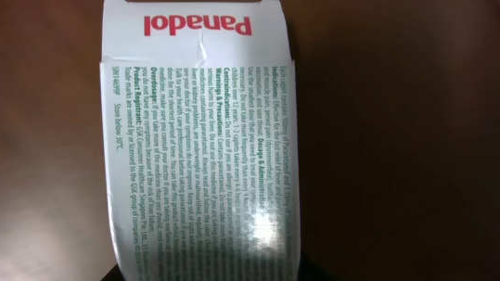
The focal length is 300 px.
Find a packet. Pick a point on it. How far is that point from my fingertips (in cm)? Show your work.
Where the fingertips would meet: pixel (207, 276), depth: about 9.5 cm
Packet: pixel (197, 69), depth: about 7.5 cm
Ahead = object depth - fingertip depth = 7.5 - 9.5 = -2.0 cm
Right of the fingertips: about -0.2 cm
Down from the fingertips: about -5.9 cm
Straight-line distance = sqrt(ahead^2 + right^2 + down^2) = sqrt((-2.0)^2 + (-0.2)^2 + (-5.9)^2) = 6.2 cm
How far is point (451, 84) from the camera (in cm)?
12.2
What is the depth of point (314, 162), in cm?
11.5
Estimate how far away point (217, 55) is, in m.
0.08
